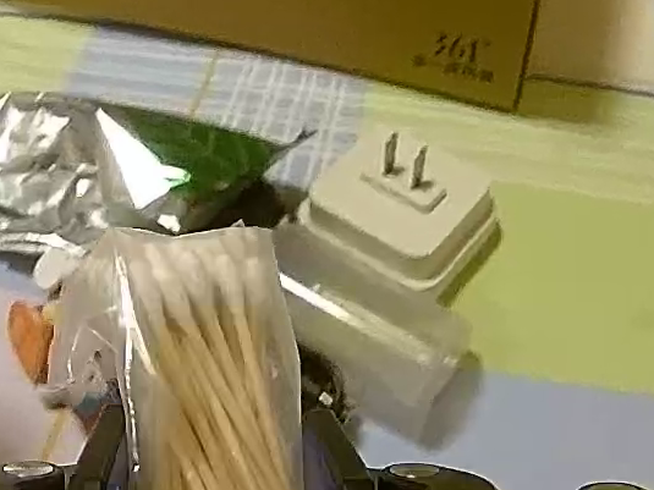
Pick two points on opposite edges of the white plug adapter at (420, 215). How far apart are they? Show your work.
Real size ≈ 6.8 cm
Opposite edges: (330, 164), (484, 252)
Apparent size = √((484 - 330)² + (252 - 164)²) = 177 px
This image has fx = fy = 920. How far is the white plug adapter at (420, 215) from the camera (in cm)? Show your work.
Distance from the camera = focal length · real size / apparent size = 920 · 6.8 / 177 = 35.3 cm
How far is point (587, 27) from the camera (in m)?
0.44
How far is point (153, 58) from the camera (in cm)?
44.8
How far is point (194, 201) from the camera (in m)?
0.32
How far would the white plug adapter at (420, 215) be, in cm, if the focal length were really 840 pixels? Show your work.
Distance from the camera = focal length · real size / apparent size = 840 · 6.8 / 177 = 32.3 cm
